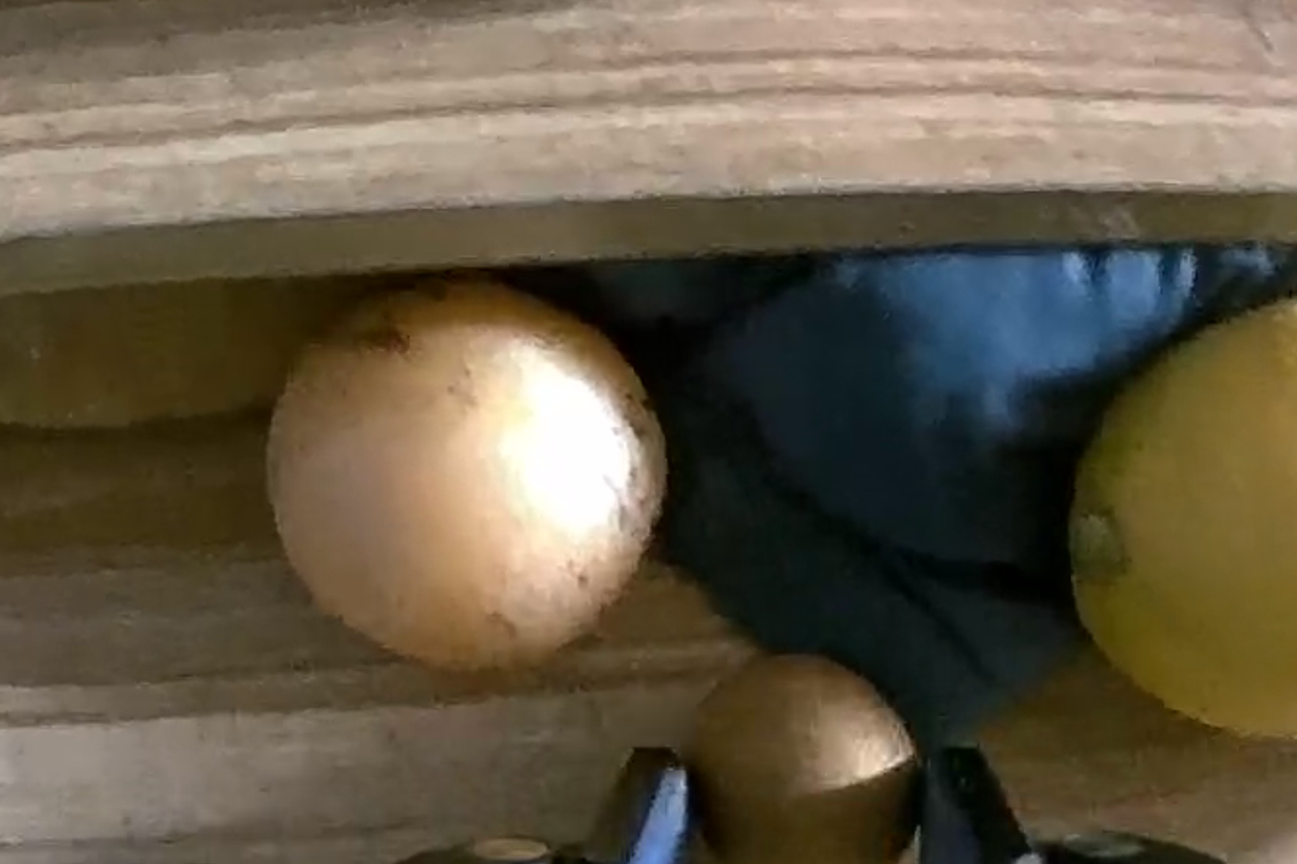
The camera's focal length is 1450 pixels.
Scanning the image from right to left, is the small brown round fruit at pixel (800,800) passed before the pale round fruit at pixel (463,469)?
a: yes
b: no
a
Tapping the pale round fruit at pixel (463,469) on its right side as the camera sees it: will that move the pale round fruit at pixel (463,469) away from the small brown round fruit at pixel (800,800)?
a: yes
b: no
a
